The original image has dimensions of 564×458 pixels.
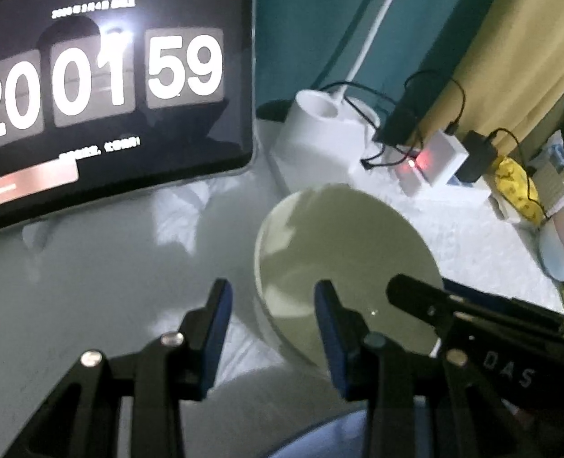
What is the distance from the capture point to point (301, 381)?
15.6 cm

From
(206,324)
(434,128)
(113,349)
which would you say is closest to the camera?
(206,324)

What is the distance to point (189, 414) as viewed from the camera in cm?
12.5

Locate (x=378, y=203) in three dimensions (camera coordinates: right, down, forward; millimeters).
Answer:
(63, -17, 173)

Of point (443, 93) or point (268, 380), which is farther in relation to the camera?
point (443, 93)

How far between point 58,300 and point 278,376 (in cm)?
15.0

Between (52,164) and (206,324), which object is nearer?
(206,324)

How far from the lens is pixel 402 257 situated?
0.575ft

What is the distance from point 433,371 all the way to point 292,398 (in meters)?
0.109

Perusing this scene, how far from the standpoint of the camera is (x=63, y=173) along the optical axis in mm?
142

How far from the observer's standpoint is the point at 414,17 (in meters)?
0.194

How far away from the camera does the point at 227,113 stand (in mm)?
195

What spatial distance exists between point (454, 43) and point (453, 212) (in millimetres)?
224

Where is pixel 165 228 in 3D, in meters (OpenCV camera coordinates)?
(-0.084, 0.000, 0.188)

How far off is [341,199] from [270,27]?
0.164 meters

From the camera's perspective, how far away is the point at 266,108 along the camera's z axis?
10.51 inches

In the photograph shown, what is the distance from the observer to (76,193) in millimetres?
153

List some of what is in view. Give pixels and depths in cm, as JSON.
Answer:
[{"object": "tablet", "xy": [105, 95], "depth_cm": 13.9}]
